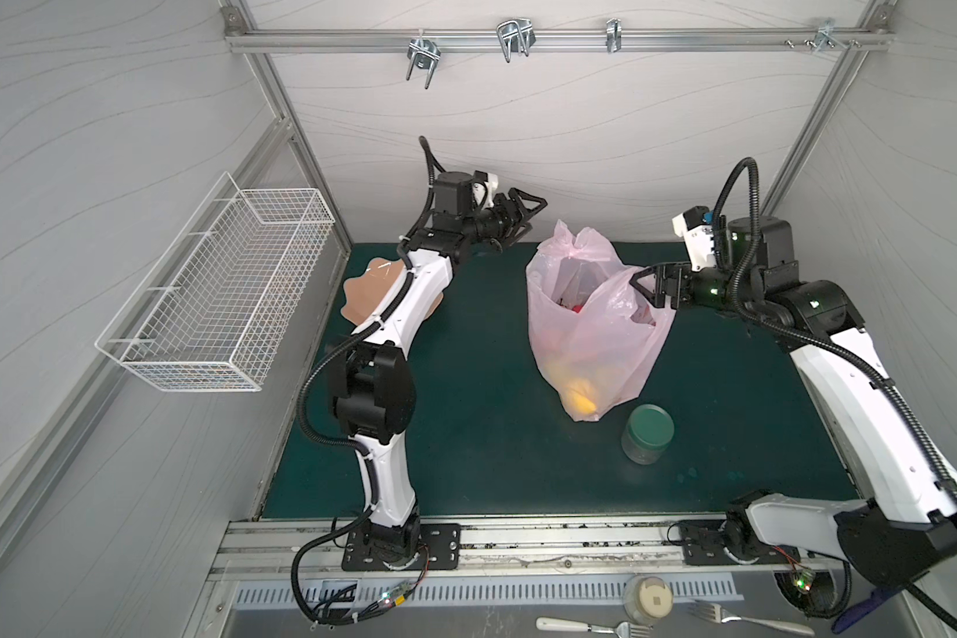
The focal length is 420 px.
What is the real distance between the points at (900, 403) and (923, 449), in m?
0.04
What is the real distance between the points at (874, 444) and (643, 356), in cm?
36.0
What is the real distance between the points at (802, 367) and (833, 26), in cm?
69.5
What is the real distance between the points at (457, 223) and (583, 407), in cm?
45.6
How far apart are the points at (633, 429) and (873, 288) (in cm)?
55.1
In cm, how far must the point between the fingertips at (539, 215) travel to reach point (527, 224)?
3.8
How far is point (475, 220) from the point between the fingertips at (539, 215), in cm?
15.3
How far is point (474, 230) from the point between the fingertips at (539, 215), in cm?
16.1
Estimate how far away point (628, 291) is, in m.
0.69
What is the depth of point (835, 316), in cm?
45.8
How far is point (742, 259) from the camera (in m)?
0.52
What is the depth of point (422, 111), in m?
0.96
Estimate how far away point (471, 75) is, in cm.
90.3
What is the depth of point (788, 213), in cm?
113.0
